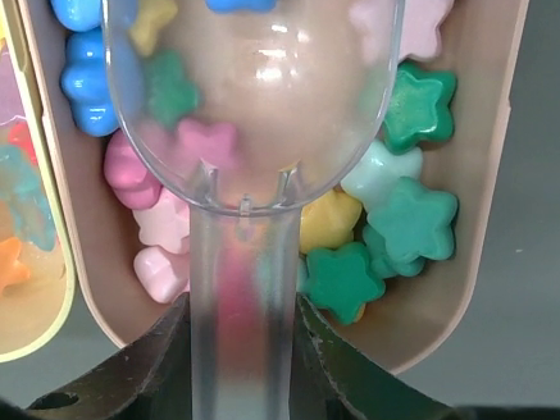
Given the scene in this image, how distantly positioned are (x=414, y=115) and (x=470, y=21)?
2.6 centimetres

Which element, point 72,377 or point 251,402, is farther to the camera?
point 72,377

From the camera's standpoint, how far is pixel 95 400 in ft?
0.237

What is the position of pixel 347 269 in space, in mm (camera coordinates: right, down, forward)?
(20, 18, 148)

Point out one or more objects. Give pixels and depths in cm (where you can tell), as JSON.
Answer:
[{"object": "pink oval tray", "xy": [467, 215], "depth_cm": 13.7}, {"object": "clear plastic scoop", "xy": [254, 119]}, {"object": "yellow oval tray", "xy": [39, 343], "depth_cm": 14.7}]

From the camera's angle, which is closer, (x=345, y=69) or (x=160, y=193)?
(x=345, y=69)

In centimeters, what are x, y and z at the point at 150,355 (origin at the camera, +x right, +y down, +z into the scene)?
(-2.5, 2.8, 9.4)

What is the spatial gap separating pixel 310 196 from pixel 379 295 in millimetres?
53

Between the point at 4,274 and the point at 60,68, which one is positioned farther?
the point at 4,274

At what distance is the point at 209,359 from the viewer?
11.8cm

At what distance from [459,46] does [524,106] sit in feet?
0.109

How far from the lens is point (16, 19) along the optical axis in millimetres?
110

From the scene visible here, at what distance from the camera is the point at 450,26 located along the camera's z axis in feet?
0.440

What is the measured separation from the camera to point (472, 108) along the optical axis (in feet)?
0.432

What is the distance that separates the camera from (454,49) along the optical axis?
13.5 cm

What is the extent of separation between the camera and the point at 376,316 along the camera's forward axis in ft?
0.503

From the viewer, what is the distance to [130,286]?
152 mm

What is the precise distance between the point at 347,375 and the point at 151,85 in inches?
2.70
